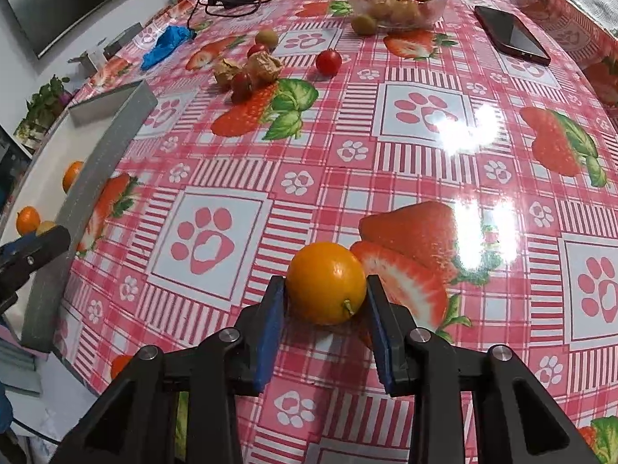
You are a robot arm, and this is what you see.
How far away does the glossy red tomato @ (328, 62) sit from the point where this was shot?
~21.0 cm
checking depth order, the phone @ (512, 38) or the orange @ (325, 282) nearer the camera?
the orange
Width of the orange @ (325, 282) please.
~3.2 cm
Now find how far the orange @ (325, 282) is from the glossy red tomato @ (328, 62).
~18.8 cm
